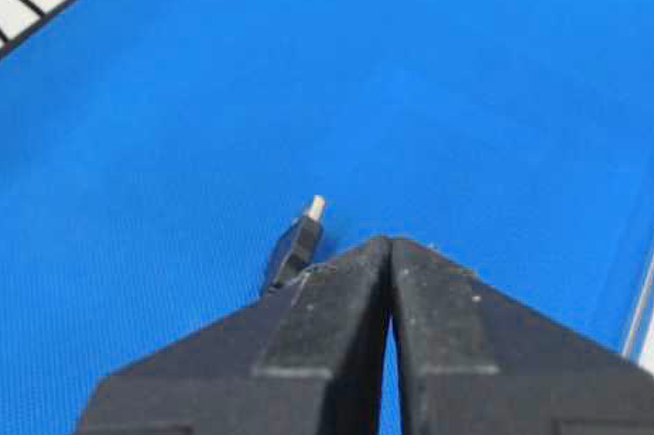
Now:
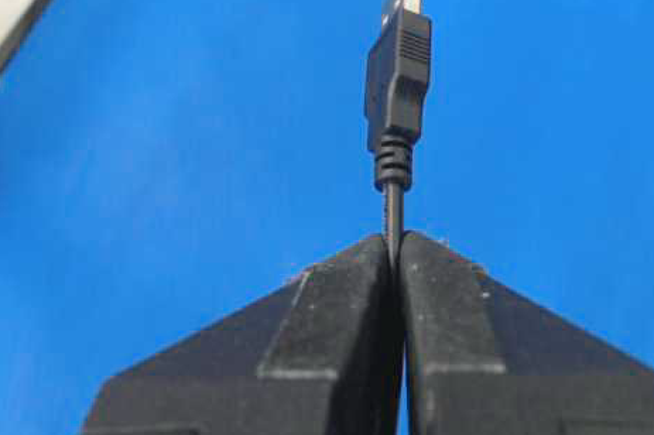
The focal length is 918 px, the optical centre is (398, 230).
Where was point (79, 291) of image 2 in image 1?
out of view
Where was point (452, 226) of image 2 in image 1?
hidden
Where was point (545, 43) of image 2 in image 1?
[461, 168]
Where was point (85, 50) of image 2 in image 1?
[36, 94]
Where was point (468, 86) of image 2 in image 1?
[387, 189]
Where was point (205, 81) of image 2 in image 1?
[145, 140]
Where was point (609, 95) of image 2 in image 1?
[512, 220]
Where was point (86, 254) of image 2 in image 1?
out of view
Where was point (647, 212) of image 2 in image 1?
hidden
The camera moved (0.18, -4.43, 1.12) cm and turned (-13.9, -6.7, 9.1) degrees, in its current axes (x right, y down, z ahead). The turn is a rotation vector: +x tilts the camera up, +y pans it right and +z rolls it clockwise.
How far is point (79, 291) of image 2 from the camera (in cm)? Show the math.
In image 1: out of view, so can't triangulate
Depth ≈ 24.8 cm
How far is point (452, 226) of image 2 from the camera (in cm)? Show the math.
In image 1: hidden, so can't triangulate
Depth ≈ 26.2 cm
